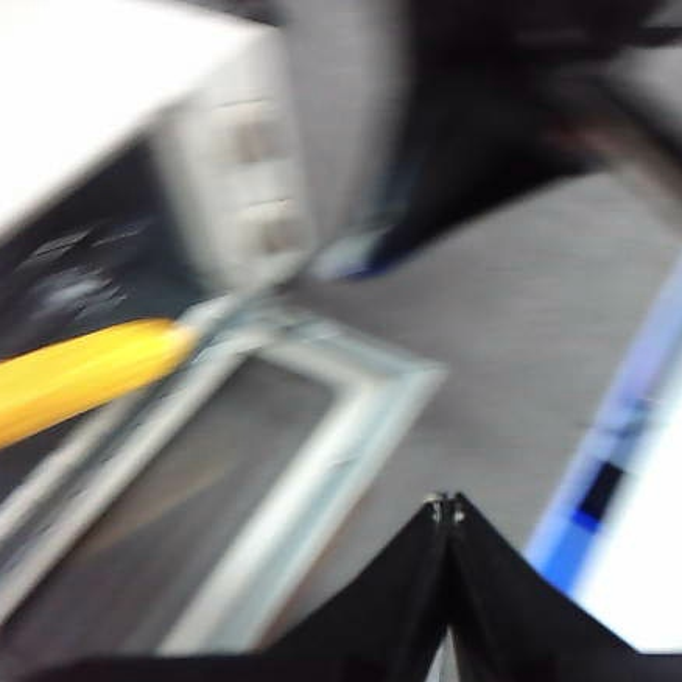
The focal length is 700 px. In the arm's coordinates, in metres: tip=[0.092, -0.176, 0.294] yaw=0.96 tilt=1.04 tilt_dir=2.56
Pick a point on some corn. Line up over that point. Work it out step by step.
Corn: pixel (55, 386)
Where the gripper would land: below the picture
Gap right in the picture ≈ -0.226 m
Gap up in the picture ≈ 0.186 m
Picture right, in the arm's axes = (cos(yaw), sin(yaw)) = (cos(0.96), sin(0.96)) = (0.574, 0.819)
Picture up, in the arm's axes = (-sin(yaw), cos(yaw)) = (-0.819, 0.574)
Move = gap right × picture right + gap up × picture up = -0.226 × (0.574, 0.819) + 0.186 × (-0.819, 0.574) = (-0.282, -0.078) m
Target = tip + move = (0.092, -0.176) + (-0.282, -0.078) = (-0.190, -0.254) m
Distance to move = √((-0.282)² + (-0.078)²) = 0.293 m
Lined up before the move (within 0.02 m)? 0.293 ≥ 0.02, so no
